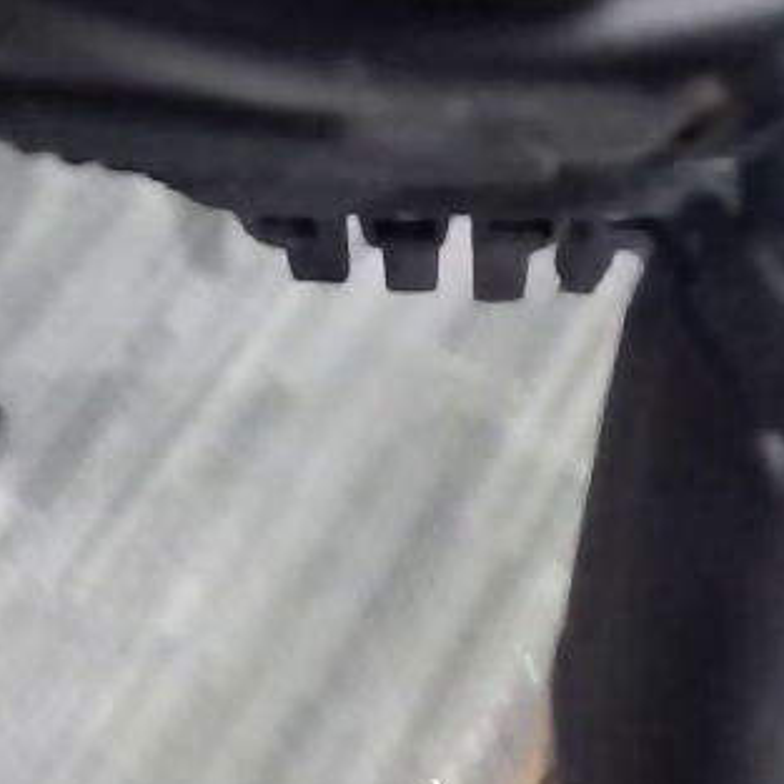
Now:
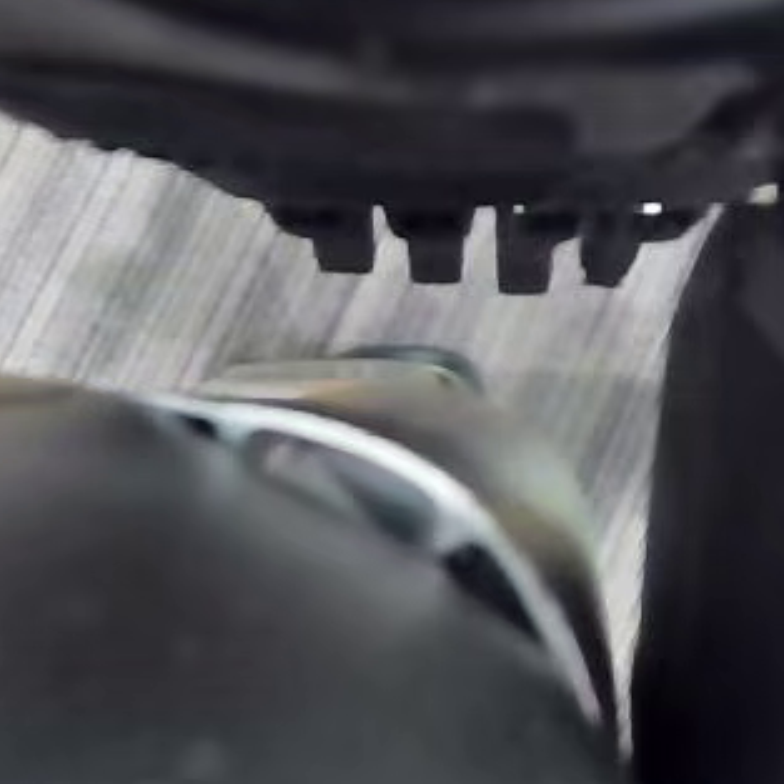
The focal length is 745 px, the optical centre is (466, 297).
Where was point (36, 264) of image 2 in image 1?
out of view
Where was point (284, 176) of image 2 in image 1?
on the gripper
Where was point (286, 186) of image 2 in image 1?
on the gripper
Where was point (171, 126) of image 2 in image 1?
on the gripper
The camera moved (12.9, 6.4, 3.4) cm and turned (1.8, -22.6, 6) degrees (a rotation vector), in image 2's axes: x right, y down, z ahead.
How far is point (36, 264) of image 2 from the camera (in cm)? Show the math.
Match in image 1: out of view, so can't triangulate
Depth by eye ~ 60.1 cm
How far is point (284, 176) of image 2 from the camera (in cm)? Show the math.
Match in image 1: it moves with the camera, so can't triangulate
Depth by eye ~ 6.9 cm
